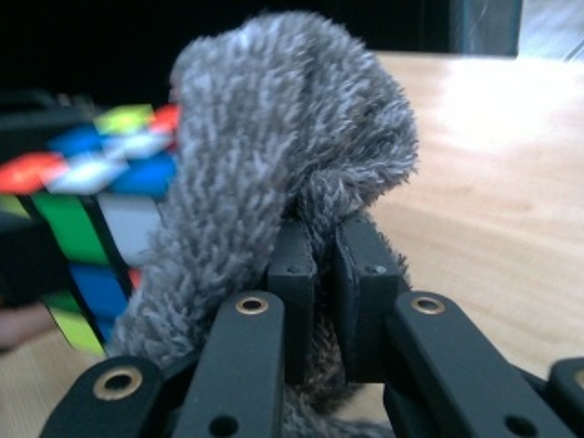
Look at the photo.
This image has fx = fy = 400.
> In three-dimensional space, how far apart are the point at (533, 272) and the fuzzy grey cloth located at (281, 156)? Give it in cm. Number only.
20.9
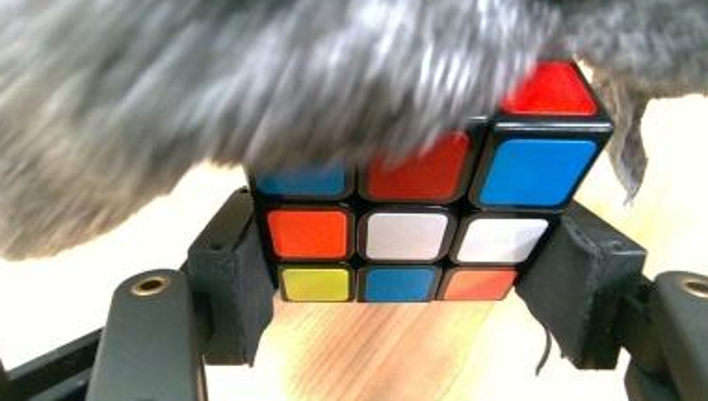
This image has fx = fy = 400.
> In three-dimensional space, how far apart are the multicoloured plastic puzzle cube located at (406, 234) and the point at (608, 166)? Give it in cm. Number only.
15.7
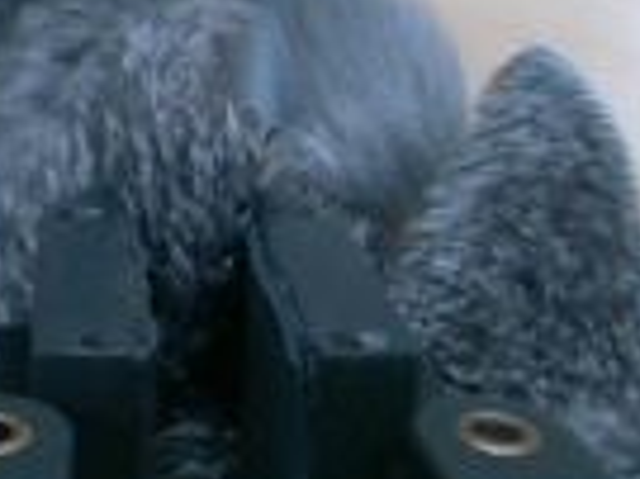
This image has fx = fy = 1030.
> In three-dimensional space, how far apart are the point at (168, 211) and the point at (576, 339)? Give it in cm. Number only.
6.6
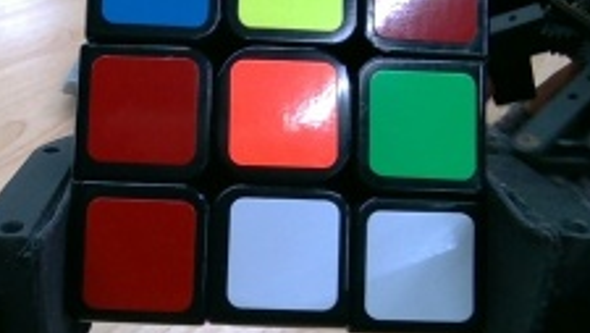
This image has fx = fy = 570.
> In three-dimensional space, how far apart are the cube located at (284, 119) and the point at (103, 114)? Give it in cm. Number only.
2.7
